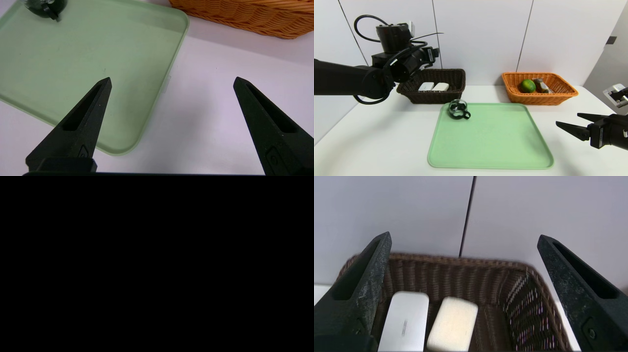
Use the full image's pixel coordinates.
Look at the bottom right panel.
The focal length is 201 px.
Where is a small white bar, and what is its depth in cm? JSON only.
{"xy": [453, 325], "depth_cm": 30.6}
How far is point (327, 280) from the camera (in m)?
0.372
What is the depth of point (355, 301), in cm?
7.2
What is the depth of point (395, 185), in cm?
24.3
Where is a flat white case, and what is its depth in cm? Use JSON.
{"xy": [405, 322], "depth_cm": 29.9}
